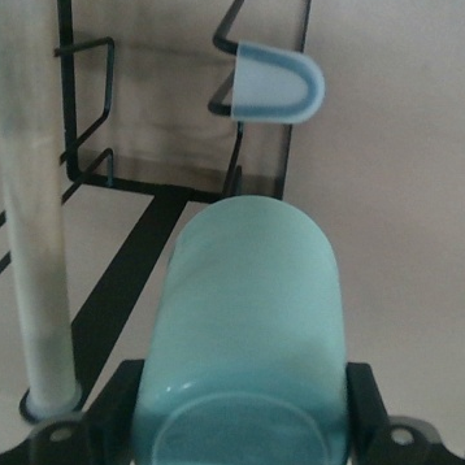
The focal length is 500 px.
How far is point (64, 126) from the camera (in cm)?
29.0
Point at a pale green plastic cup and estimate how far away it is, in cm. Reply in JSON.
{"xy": [240, 427], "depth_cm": 12.7}
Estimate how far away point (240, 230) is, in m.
0.182
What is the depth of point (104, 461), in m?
0.125
